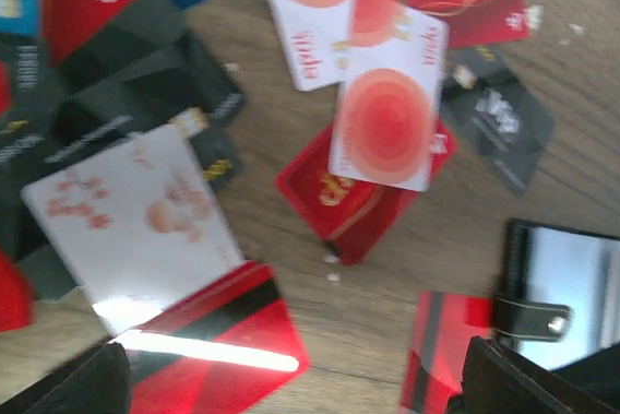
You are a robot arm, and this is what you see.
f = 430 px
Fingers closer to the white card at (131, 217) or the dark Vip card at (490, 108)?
the white card
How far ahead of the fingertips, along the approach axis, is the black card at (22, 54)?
6.9cm
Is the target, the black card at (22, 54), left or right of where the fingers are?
left
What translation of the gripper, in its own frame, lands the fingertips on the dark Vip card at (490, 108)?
right: 10.6cm, up: 2.5cm, forward: 16.1cm
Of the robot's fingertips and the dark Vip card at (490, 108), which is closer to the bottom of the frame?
the robot's fingertips
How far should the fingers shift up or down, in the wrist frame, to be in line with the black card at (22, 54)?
up: 6.0cm
